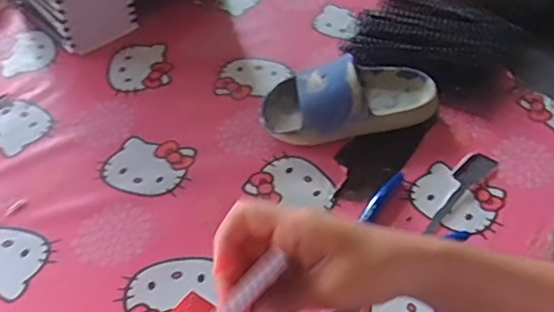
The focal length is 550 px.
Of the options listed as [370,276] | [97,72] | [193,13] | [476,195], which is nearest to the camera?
[370,276]

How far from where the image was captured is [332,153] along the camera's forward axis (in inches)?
21.27

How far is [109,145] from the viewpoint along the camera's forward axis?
557 mm

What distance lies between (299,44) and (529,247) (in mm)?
361

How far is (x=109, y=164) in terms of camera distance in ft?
1.768

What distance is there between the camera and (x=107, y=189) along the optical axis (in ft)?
1.694

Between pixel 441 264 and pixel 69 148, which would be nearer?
pixel 441 264

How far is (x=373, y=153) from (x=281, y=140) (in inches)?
3.65

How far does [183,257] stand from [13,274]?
0.461 ft

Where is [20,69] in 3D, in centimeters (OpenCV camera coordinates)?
(-28.8, -9.5, 63.4)

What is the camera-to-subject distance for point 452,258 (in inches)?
13.11

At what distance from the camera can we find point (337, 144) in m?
0.541

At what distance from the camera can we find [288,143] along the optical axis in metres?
0.546

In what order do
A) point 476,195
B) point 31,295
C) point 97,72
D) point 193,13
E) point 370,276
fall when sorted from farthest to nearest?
point 193,13, point 97,72, point 476,195, point 31,295, point 370,276

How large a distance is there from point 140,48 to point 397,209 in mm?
360

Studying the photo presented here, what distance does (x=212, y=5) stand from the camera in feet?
2.382

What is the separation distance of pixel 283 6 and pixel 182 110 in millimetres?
228

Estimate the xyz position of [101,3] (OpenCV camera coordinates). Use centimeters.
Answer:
(-19.8, -17.0, 64.2)

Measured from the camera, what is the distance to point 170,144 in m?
0.554

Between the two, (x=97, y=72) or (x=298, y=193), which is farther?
(x=97, y=72)

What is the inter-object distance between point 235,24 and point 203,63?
0.094 meters

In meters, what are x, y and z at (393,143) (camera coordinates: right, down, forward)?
(0.120, -0.011, 0.565)
